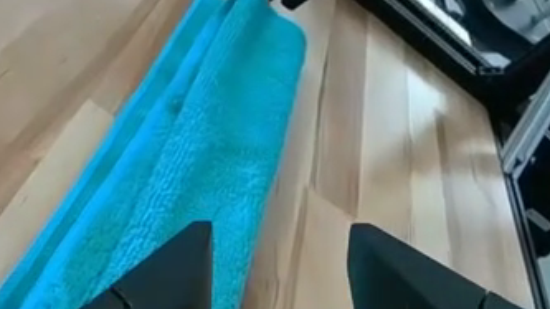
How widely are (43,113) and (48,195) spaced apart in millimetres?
45

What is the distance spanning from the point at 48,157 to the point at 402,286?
0.194 metres

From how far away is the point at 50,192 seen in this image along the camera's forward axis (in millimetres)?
222

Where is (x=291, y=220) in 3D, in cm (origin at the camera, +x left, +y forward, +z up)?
(-0.9, 31.0, -3.8)

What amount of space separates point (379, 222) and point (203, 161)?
0.143 meters

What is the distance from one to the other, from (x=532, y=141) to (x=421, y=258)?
553 millimetres

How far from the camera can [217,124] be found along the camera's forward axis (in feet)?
0.989

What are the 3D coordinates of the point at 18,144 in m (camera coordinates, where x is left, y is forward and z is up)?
(0.112, 0.226, 0.004)

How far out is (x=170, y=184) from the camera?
25.8 centimetres

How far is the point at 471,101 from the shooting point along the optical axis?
63.2cm

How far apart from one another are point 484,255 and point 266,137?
22.2 cm

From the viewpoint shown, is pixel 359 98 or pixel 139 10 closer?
pixel 139 10

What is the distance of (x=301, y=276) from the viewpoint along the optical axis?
288mm

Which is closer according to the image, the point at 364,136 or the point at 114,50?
the point at 114,50

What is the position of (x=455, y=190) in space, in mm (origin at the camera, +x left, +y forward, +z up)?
(-153, 468, -31)

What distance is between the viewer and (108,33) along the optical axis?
0.304 meters

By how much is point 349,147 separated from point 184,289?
33.2 cm

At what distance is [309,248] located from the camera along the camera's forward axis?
0.306 meters

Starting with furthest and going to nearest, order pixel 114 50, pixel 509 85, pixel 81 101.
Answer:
pixel 509 85 > pixel 114 50 > pixel 81 101

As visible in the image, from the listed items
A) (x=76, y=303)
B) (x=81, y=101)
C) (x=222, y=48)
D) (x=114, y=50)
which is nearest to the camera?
(x=76, y=303)

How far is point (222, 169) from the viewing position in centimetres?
28.7

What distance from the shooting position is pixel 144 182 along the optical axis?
9.94 inches

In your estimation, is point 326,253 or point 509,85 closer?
point 326,253
